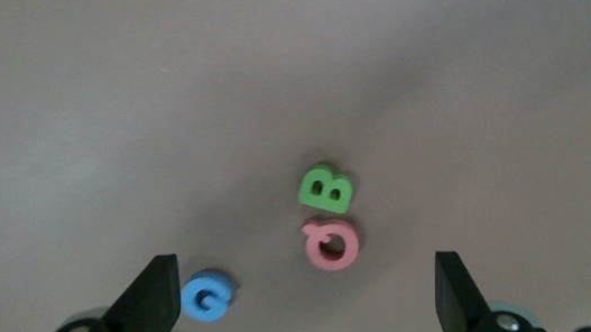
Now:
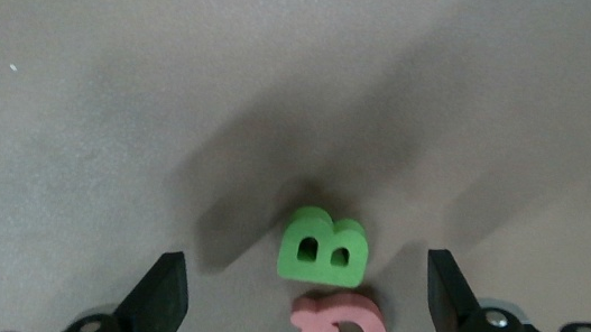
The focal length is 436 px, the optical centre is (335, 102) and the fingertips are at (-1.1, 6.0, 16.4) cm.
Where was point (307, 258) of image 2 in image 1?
[316, 193]
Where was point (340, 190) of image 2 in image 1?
[339, 156]
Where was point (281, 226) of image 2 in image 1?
[303, 174]
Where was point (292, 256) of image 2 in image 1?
[307, 191]
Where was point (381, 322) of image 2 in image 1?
[356, 237]
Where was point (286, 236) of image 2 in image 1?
[305, 179]
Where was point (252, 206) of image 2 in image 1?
[288, 160]
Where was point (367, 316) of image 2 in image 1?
[347, 232]
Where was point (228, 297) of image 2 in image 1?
[267, 213]
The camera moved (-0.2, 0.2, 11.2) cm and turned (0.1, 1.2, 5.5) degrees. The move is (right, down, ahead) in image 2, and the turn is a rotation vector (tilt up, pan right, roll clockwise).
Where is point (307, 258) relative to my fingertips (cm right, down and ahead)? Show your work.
Same point in image 1: (316, 193)
Lens distortion: small
With the camera's turn undone = (316, 193) rotated by (-0.1, -1.2, -5.5) degrees = (316, 196)
Parallax in y = 196 - 258 = -62 px
Pixels from centre = 196 - 102 = 94 px
Depth = (focal length * move down - pixels from centre * move ahead) / parallax = (436 * 0.2 - 94 * 11.2) / (-62) = (87.2 - 1052.8) / (-62) = -965.6 / (-62) = 15.6 cm
Right of the camera = (x - centre x) * depth / focal length = (307 - 335) * 15.6 / 436 = -1.0 cm
Down from the camera = (y - centre y) * depth / focal length = (258 - 102) * 15.6 / 436 = 5.6 cm
From the fingertips = (right, down, depth) - fingertips = (-1.0, 5.6, 15.6) - (-1.1, 6.0, 16.4) = (0.1, -0.4, -0.8) cm
Between the fingers? yes
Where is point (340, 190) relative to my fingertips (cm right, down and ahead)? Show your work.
Same point in image 1: (339, 156)
Lens distortion: small
With the camera's turn undone = (339, 156) rotated by (-0.1, -1.2, -5.5) degrees = (335, 157)
Parallax in y = 157 - 190 = -33 px
Pixels from centre = 157 - 102 = 55 px
Depth = (focal length * move down - pixels from centre * move ahead) / parallax = (436 * 0.2 - 55 * 11.2) / (-33) = (87.2 - 616) / (-33) = -528.8 / (-33) = 16.0 cm
Right of the camera = (x - centre x) * depth / focal length = (340 - 335) * 16.0 / 436 = 0.2 cm
Down from the camera = (y - centre y) * depth / focal length = (190 - 102) * 16.0 / 436 = 3.2 cm
From the fingertips = (right, down, depth) - fingertips = (0.2, 3.2, 16.0) - (-1.1, 6.0, 16.4) = (1.3, -2.8, -0.4) cm
Between the fingers? no
